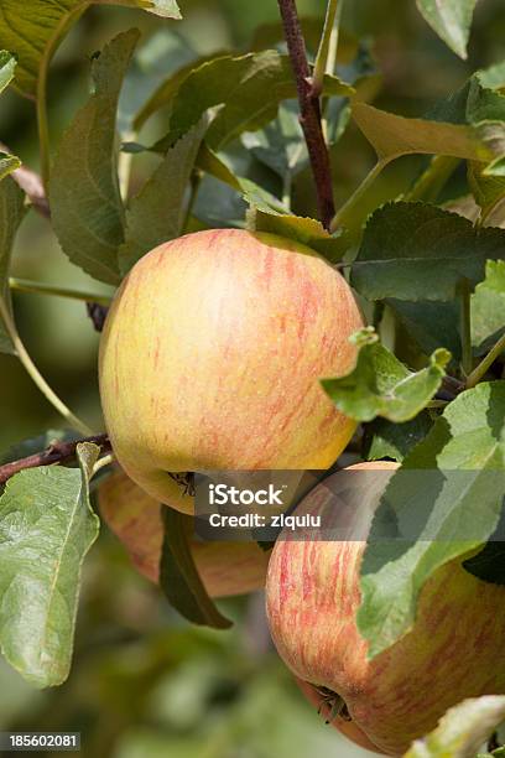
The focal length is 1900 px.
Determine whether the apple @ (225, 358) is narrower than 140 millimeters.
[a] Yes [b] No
a

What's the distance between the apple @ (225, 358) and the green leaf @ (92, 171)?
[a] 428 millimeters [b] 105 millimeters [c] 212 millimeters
b

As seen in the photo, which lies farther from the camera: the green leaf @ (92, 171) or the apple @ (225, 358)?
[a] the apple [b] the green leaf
b

